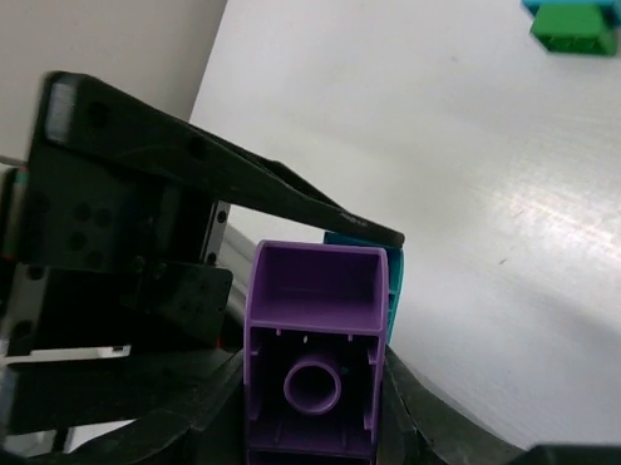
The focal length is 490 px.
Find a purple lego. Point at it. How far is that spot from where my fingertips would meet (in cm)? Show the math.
Where the fingertips would meet: at (315, 354), depth: about 14.9 cm
Purple lego: at (316, 307), depth: about 12.1 cm
Ahead = object depth - fingertip depth = 12.1 - 14.9 = -2.8 cm
Right of the fingertips: about 0.1 cm
Down from the fingertips: about -1.5 cm
Straight-line distance = sqrt(ahead^2 + right^2 + down^2) = sqrt((-2.8)^2 + 0.1^2 + (-1.5)^2) = 3.2 cm
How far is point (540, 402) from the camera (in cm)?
32.8
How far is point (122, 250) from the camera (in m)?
0.179
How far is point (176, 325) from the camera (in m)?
0.214
